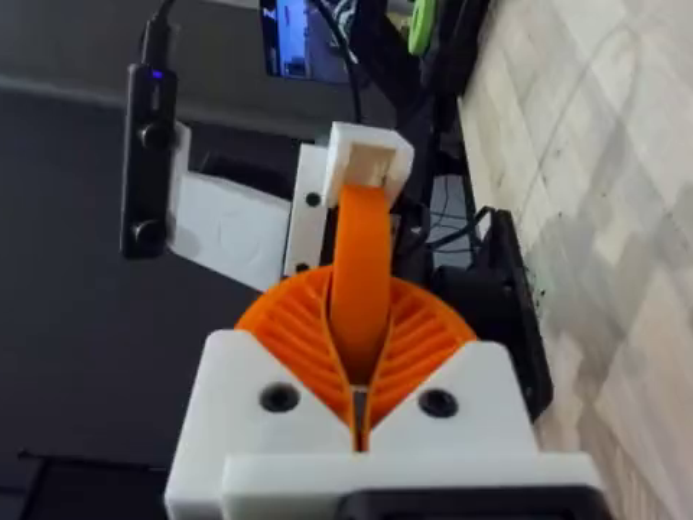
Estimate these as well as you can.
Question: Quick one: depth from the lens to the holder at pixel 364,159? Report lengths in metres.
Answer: about 0.232 m

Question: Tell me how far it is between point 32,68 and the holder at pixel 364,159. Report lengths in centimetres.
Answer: about 358.4 cm

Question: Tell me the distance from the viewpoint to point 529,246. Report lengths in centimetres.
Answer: about 45.4 cm

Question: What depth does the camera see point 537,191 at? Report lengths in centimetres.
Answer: about 45.1 cm

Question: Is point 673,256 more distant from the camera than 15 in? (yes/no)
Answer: no

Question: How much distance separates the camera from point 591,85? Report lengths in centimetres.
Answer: about 38.7 cm

